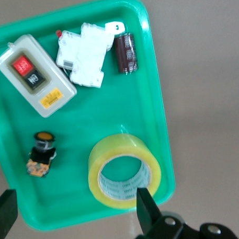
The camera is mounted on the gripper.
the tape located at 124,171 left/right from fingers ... right by 7.0 cm
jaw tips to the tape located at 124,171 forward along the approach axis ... 18.9 cm
